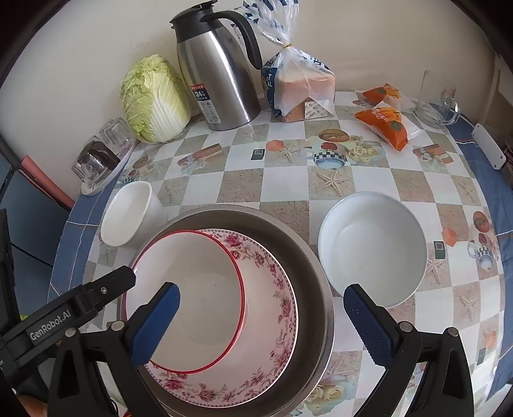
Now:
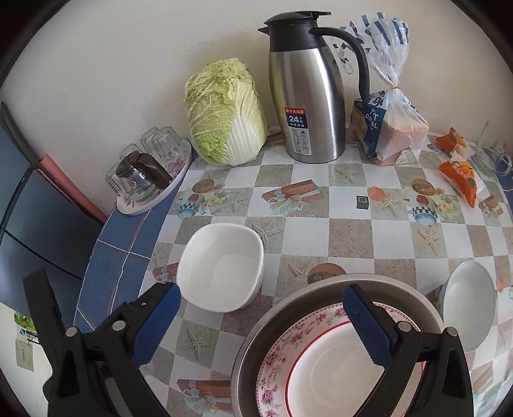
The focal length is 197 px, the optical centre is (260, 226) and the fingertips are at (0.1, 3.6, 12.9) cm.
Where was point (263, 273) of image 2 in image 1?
[154, 216]
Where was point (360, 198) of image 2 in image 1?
[257, 151]
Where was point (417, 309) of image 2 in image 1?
[279, 237]
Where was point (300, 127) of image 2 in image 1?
[204, 99]
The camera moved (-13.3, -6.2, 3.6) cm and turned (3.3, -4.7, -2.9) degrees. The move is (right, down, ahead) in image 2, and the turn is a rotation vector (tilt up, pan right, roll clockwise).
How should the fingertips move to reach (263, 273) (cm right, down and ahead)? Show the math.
Same point in image 1: (154, 216)
Lens distortion: too large to triangulate
Depth ≈ 22.9 cm
Right of the camera = (x - centre x) * depth / focal length = (263 - 260) * 22.9 / 197 = 0.3 cm
Down from the camera = (y - centre y) * depth / focal length = (273 - 226) * 22.9 / 197 = 5.5 cm
Offset = (right, down, depth) - fingertips = (0.3, 5.5, 22.9) - (0.1, 3.6, 12.9) = (0.2, 1.9, 10.0) cm
Between the fingers? no
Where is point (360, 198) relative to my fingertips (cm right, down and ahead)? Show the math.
Same point in image 1: (257, 151)
Lens distortion: too large to triangulate
Depth ≈ 28.3 cm
Right of the camera ≈ 16.0 cm
Down from the camera ≈ -4.4 cm
Offset = (right, down, depth) - fingertips = (16.0, -4.4, 28.3) - (0.1, 3.6, 12.9) = (15.9, -8.0, 15.4) cm
Between the fingers? no
